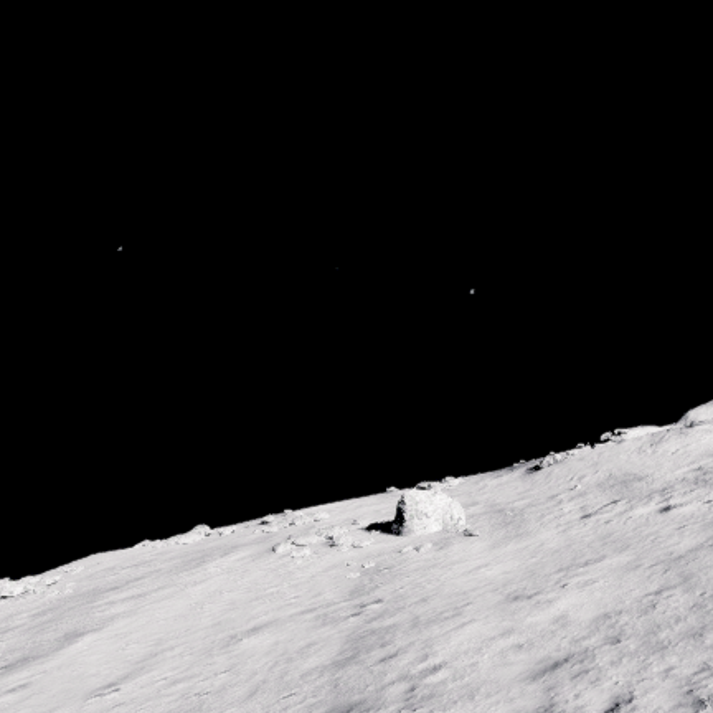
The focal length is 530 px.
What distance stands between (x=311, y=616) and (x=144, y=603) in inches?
370

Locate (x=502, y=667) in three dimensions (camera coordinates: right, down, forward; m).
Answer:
(2.91, 6.26, 9.61)

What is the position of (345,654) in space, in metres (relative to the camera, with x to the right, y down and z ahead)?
(-0.27, 7.69, 12.55)

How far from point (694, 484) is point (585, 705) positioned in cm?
1821

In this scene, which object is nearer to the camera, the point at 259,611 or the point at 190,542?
the point at 259,611

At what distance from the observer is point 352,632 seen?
13867mm

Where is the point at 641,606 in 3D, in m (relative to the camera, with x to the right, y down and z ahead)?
(6.26, 5.57, 10.62)

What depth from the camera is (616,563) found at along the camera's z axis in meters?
13.9

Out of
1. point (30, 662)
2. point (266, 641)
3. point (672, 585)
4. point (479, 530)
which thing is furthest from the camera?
point (479, 530)

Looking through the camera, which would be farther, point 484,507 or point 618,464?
point 618,464

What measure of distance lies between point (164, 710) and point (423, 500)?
14.9 metres

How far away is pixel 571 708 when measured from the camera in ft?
24.4

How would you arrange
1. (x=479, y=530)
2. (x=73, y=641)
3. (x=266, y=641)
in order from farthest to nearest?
(x=479, y=530)
(x=73, y=641)
(x=266, y=641)

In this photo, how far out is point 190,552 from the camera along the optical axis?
2966 cm

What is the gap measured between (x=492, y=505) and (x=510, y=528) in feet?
19.8

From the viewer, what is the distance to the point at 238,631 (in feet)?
53.0

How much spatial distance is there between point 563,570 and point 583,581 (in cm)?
143

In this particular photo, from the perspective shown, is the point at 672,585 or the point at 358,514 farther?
the point at 358,514

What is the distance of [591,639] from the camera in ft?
31.9

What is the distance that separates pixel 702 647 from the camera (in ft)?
26.5

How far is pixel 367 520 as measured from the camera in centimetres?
2950

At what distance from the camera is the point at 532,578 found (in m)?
14.6

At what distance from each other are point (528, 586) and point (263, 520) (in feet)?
76.5
